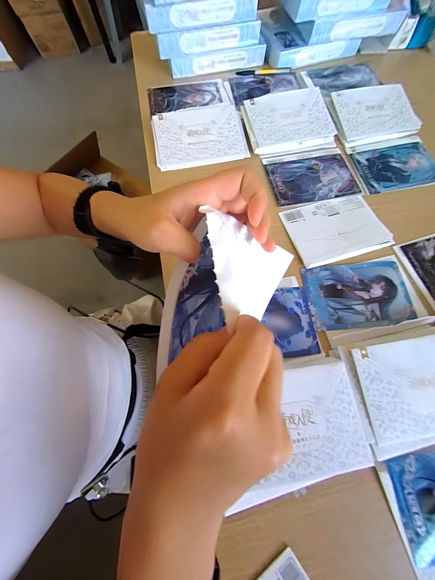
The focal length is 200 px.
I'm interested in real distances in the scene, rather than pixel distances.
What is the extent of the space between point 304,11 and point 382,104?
0.284 m

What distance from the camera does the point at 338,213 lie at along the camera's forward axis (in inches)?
15.44

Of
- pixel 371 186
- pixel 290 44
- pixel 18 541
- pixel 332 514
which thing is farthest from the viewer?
pixel 290 44

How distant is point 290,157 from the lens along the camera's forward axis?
44.1cm

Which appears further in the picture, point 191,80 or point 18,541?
point 191,80

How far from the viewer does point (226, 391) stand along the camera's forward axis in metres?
0.081

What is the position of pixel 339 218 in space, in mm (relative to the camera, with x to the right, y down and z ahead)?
(231, -135, 388)

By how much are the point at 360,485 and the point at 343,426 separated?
0.263 ft

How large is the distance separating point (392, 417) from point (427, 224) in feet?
1.189

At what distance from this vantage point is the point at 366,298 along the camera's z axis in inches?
13.53

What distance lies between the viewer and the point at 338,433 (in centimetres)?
26.5

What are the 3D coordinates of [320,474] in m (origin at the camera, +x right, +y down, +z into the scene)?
(0.126, 0.227, 0.251)

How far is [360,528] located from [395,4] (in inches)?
42.17

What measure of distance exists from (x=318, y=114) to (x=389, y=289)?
40.4 centimetres

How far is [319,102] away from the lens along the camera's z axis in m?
0.455

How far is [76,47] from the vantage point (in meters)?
1.676

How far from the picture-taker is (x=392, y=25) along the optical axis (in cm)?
52.0

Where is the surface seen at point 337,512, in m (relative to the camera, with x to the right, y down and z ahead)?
(0.149, 0.277, 0.254)

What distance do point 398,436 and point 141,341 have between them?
433 millimetres

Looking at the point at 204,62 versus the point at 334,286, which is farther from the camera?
the point at 204,62

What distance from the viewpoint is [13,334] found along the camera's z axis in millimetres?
161

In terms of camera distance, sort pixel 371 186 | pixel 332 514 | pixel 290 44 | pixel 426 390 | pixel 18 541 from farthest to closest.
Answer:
pixel 290 44
pixel 371 186
pixel 426 390
pixel 332 514
pixel 18 541

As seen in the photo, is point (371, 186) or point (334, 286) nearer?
point (334, 286)
